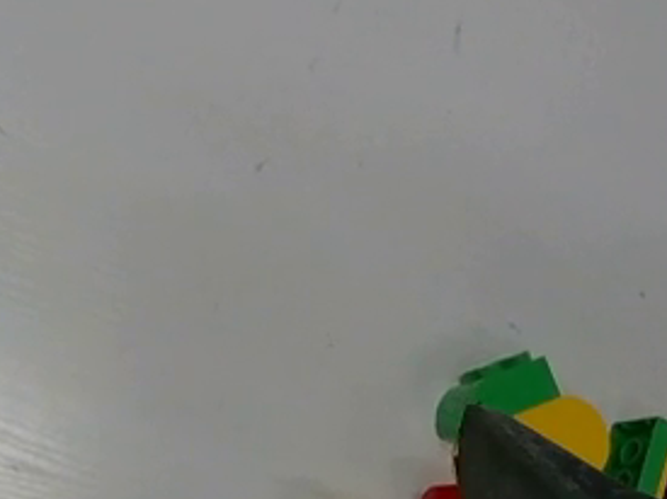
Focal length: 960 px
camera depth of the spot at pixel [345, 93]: 464 millimetres
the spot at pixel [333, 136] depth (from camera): 455 millimetres
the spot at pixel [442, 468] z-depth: 429 millimetres
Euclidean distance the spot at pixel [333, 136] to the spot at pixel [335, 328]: 92 millimetres
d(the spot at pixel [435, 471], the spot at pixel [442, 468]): 4 millimetres
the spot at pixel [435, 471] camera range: 427 millimetres
